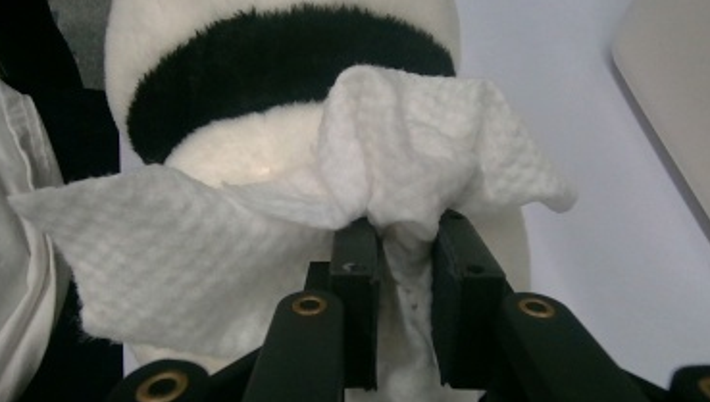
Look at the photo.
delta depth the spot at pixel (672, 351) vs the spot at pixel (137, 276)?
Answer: Estimated 4.3 inches.
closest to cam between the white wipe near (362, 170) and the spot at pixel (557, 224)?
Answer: The white wipe near (362, 170) is nearer.
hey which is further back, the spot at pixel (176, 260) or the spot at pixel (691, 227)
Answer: Looks like the spot at pixel (691, 227).
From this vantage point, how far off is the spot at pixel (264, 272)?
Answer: It's about 3.7 inches away.
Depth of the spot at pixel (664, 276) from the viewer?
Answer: I'd estimate 8.4 inches.
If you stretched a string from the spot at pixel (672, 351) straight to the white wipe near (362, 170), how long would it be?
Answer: Approximately 7.7 inches.
